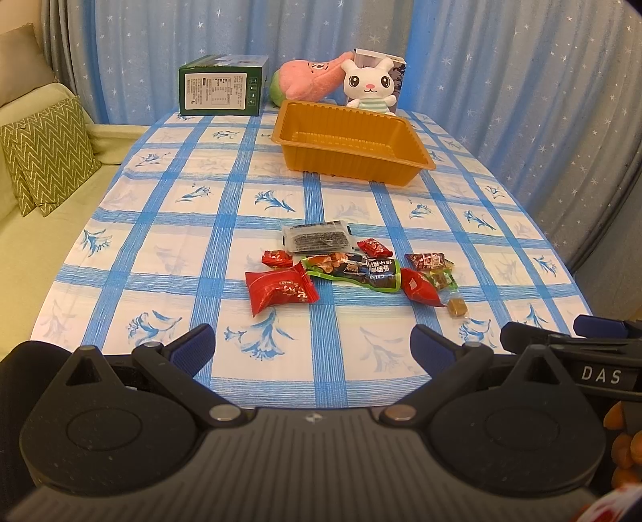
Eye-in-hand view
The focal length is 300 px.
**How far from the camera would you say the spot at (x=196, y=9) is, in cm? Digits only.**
73

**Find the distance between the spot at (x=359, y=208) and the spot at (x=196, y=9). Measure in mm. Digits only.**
970

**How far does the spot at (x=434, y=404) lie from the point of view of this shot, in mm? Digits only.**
61

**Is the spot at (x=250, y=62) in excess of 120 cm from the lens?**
nope

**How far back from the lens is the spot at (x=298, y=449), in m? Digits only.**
0.05

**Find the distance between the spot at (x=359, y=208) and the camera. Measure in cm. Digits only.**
45

